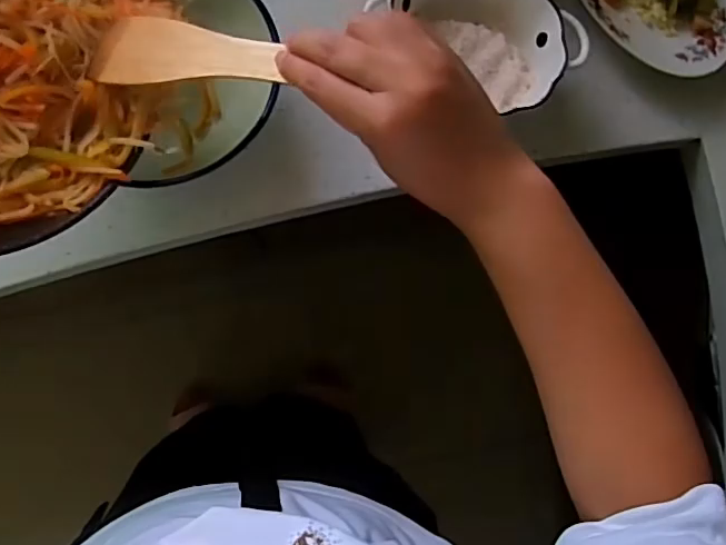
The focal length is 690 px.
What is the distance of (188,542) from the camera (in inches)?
14.63

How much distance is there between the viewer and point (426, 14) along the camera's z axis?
1.666 feet

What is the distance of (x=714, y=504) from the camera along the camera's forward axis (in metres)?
0.292

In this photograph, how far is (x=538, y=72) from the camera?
1.665 feet

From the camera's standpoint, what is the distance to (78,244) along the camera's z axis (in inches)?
19.66

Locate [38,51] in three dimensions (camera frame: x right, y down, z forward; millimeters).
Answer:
(-196, -151, 396)

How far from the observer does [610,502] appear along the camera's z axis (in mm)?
324

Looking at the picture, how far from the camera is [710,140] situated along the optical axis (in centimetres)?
55.8

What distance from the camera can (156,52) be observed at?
0.388 meters

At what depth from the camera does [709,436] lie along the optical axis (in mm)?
633
